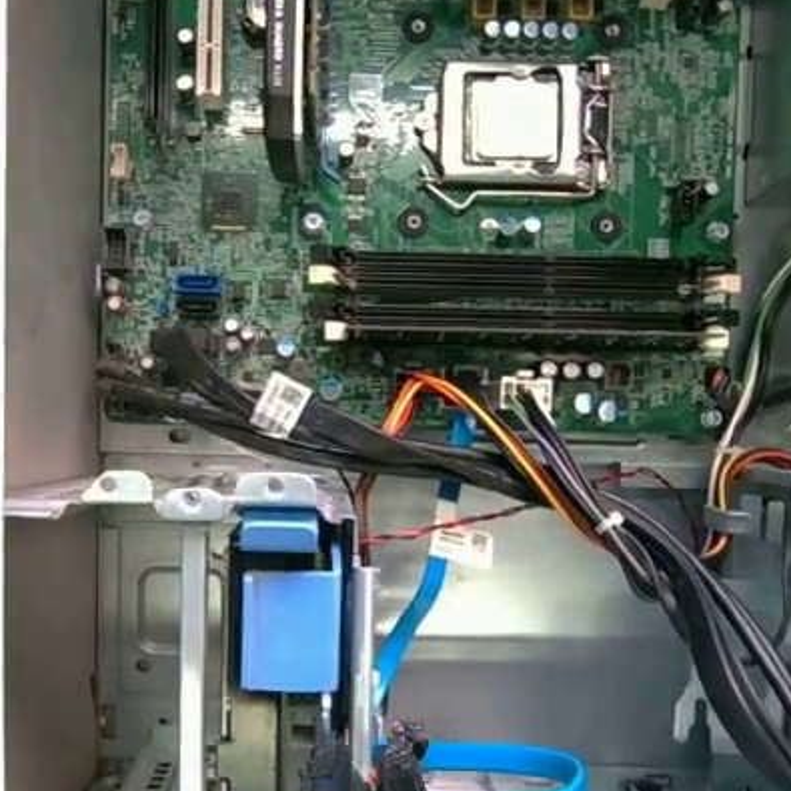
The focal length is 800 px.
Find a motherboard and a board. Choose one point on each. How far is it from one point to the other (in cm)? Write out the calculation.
Motherboard: pixel (381, 177), depth ≈ 30.5 cm
Board: pixel (673, 97), depth ≈ 30.3 cm
Gap in the image plane ≈ 11.7 cm
Depth gap = 30.5 − 30.3 = 0.2 cm
Straight-line distance = √(gap in the image plane² + depth gap²) = √(11.7² + 0.2²) = 11.7 cm
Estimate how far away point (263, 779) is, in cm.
17.8
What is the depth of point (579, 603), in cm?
33.1
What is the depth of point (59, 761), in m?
0.266
